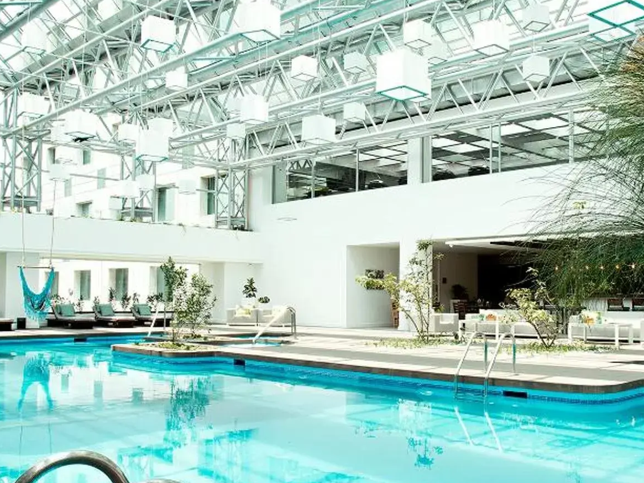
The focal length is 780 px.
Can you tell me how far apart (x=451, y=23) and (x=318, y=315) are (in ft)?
32.5

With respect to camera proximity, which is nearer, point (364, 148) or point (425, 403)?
point (425, 403)

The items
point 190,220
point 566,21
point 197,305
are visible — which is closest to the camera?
point 566,21

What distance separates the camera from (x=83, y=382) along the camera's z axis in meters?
11.6

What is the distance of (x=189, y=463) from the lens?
637 centimetres

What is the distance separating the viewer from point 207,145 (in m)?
24.7

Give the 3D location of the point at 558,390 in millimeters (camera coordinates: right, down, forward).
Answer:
(2832, 1791, 8921)

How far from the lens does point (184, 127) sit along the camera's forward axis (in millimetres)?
21992

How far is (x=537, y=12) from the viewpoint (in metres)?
12.2

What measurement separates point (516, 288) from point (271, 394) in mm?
9958

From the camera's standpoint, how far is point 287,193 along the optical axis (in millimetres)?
24247

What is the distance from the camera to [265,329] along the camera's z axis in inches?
665

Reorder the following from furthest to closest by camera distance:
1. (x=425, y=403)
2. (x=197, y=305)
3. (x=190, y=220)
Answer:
(x=190, y=220) → (x=197, y=305) → (x=425, y=403)

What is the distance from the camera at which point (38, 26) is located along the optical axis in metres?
18.1

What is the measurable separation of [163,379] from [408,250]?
9.25m

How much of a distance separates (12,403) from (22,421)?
141 centimetres

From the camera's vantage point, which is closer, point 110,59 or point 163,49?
point 163,49

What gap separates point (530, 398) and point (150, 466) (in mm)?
4834

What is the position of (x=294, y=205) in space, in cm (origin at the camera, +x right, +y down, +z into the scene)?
(-69, -101, 2332)

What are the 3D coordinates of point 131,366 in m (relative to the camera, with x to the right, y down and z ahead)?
(-3.17, 2.16, 13.74)

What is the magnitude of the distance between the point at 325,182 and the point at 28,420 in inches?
594

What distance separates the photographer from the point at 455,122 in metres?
17.4
